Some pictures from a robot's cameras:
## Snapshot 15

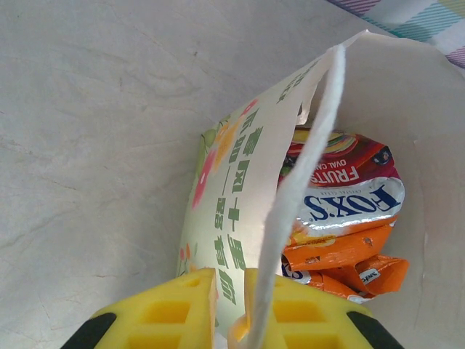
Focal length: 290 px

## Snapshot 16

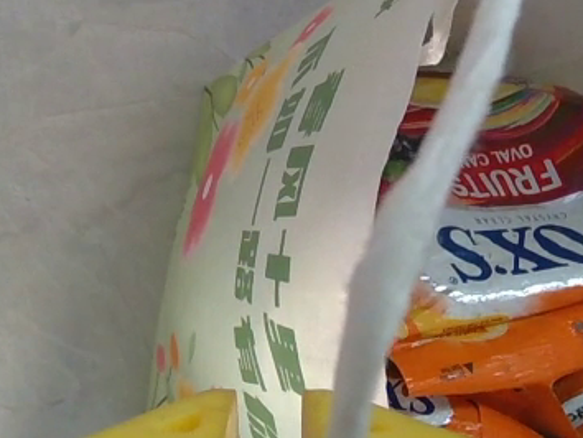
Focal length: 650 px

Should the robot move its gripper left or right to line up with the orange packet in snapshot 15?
Right.
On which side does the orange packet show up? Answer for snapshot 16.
Right.
